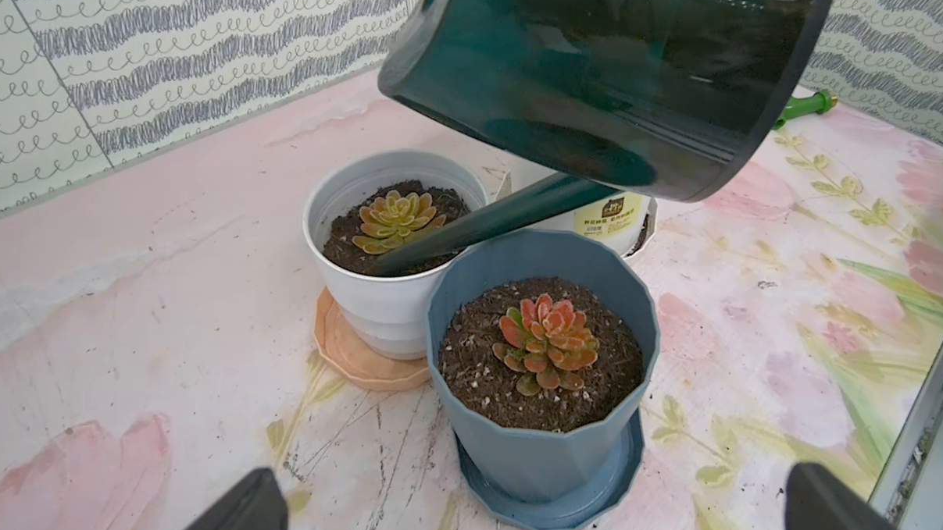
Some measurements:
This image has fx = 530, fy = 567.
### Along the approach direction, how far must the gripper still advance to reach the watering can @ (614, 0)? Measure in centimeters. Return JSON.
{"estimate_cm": 14.1}

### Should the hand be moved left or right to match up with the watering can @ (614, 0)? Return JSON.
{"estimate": "right"}

